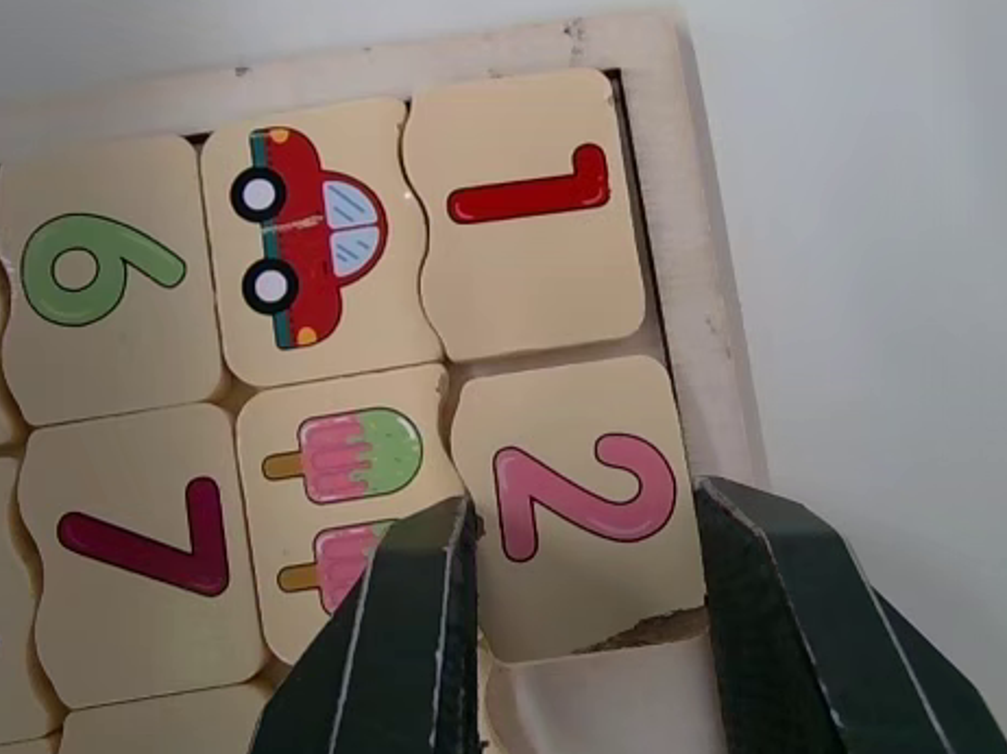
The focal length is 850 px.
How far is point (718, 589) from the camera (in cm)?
9.6
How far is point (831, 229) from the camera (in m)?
0.109
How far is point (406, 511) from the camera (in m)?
0.106
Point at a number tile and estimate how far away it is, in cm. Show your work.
Pixel: (99, 238)
Edges: (84, 147), (120, 413)
Apparent size = √((120 − 84)² + (413 − 147)²) = 268 px
Actual size ≈ 3.5 cm
Depth = focal length × actual size ÷ apparent size = 850 × 3.5 ÷ 268 = 11.1 cm
